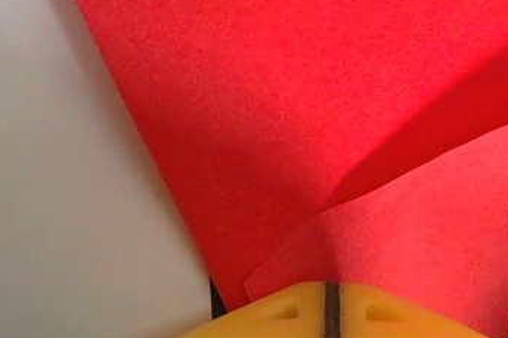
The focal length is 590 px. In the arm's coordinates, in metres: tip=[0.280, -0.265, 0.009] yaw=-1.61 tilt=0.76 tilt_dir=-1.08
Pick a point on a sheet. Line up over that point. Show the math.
Sheet: at (327, 24)
Going straight down, the gripper lands at: (320, 305)
Gap right in the picture ≈ 0.000 m
Gap up in the picture ≈ 0.046 m
Picture right, in the arm's axes = (cos(yaw), sin(yaw)) = (cos(-1.61), sin(-1.61)) = (-0.039, -0.999)
Picture up, in the arm's axes = (-sin(yaw), cos(yaw)) = (0.999, -0.039)
Move = gap right * picture right + gap up * picture up = 0.000 * (-0.039, -0.999) + 0.046 * (0.999, -0.039) = (0.046, -0.002) m
Target = tip + move = (0.280, -0.265) + (0.046, -0.002) = (0.326, -0.267) m
Length of the move = sqrt(0.046^2 + (-0.002)^2) = 0.046 m
Lined up before the move (within 0.02 m)? 0.046 >= 0.02, so no
